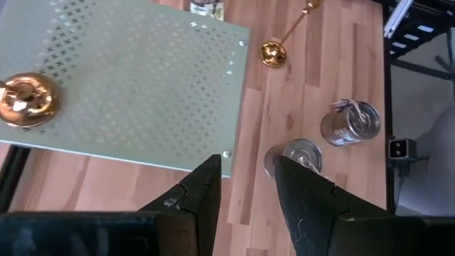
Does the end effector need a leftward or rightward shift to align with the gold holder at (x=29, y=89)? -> It's left for the gold holder at (x=29, y=89).
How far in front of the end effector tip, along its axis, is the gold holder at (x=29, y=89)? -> About 158 mm along the axis.
